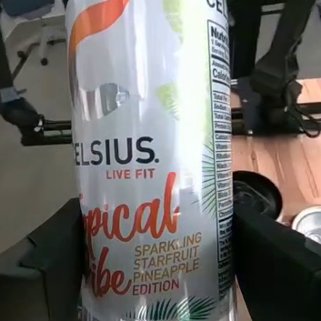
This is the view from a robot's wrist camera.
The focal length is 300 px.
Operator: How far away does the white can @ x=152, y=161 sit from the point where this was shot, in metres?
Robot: Maybe 0.077 metres.
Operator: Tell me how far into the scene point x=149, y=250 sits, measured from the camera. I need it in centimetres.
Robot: It's roughly 7.8 centimetres from the lens.
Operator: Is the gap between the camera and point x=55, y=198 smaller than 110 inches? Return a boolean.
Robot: true
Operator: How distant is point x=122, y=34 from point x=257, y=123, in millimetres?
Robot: I'd say 656 millimetres.
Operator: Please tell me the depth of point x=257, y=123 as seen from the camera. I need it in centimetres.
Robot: Close to 69.0 centimetres.
